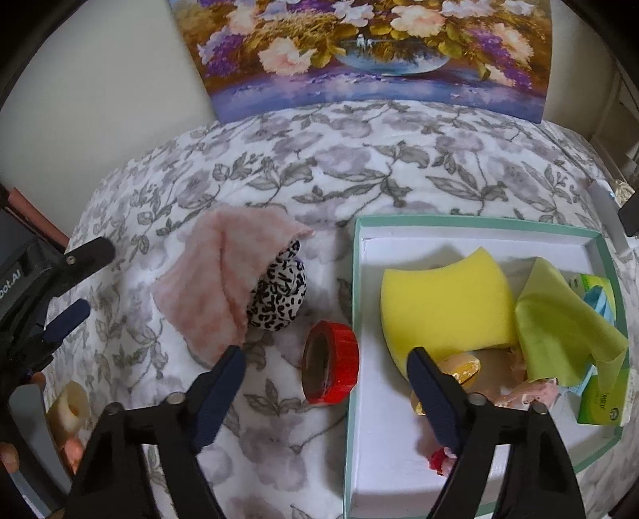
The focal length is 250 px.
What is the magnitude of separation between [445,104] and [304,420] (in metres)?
0.448

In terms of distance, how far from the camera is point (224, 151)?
12.35 inches

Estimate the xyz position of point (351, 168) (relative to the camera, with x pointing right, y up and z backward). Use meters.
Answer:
(0.029, 0.120, -0.240)

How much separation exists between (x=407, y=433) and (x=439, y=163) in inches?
10.37

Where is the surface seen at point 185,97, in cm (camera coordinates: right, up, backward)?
(-28.2, 37.8, -33.6)

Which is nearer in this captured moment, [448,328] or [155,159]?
[448,328]

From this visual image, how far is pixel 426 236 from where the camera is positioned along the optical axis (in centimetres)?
19.4

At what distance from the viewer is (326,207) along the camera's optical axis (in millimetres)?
230

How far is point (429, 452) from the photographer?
0.441 ft

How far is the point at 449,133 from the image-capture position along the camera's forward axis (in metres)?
0.246

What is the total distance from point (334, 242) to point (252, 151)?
19.8 cm

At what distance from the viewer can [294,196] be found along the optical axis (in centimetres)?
24.5

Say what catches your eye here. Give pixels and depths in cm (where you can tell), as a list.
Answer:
- red tape roll (344, 343): 13.8 cm
- flower painting (360, 51)
- pale tape roll (69, 407)
- yellowish roll (459, 366): 11.5 cm
- teal-rimmed white box (356, 319): 16.0 cm
- green cloth (559, 319)

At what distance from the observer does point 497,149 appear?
22.5 centimetres

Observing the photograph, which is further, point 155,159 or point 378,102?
point 155,159

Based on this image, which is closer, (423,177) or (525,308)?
(525,308)

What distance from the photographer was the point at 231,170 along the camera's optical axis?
0.944ft

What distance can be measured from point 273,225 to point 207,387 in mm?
121
